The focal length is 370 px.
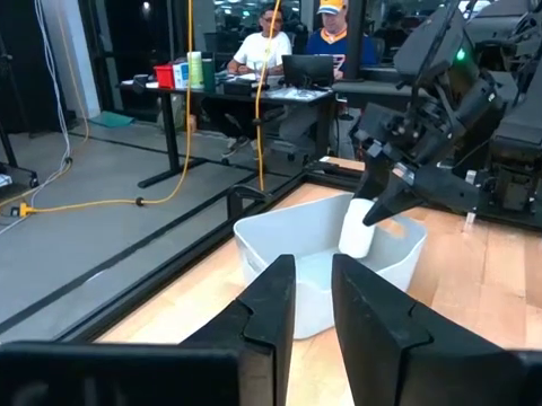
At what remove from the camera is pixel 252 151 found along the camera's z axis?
10.547 ft

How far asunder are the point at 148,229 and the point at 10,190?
1377mm

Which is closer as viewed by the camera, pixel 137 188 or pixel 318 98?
pixel 318 98

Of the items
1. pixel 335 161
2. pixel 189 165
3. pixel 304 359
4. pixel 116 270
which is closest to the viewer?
pixel 304 359

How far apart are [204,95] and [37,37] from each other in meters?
2.728

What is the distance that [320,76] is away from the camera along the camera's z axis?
223.1cm

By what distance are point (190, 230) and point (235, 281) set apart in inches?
70.06

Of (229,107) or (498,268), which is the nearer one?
(498,268)

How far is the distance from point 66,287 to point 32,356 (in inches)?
76.78

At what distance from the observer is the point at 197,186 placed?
2.777 m

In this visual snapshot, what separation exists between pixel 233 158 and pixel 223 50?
1248mm

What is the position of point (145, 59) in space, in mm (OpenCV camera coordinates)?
(-1454, -1663, 4218)

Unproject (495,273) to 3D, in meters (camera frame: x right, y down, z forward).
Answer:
(0.289, 0.091, 0.469)

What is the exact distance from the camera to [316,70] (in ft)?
7.317

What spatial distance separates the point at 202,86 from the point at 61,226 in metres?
1.242

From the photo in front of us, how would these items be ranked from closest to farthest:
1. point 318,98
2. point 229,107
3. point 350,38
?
1. point 350,38
2. point 318,98
3. point 229,107

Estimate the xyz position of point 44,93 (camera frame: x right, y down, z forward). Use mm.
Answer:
(-2471, -1202, 3959)

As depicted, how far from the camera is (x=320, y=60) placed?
219.8 cm

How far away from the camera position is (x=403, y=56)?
384mm

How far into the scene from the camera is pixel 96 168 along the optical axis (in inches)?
124.14

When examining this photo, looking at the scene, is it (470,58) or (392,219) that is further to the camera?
(392,219)

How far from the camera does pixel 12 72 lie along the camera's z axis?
361.7 centimetres

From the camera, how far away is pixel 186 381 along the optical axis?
0.117 ft
